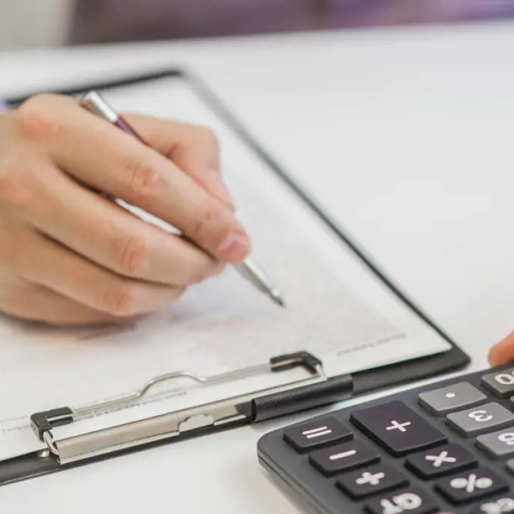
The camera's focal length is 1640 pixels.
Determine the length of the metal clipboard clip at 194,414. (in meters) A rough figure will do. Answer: Approximately 0.11 m
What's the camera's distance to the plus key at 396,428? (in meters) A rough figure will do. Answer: Approximately 0.52 m
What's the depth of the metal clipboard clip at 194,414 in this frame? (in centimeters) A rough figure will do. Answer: Approximately 55 cm
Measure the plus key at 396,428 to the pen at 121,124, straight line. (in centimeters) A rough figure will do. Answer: Approximately 18 cm
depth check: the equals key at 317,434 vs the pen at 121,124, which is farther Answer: The pen
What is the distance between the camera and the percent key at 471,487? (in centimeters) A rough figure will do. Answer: Approximately 49 cm
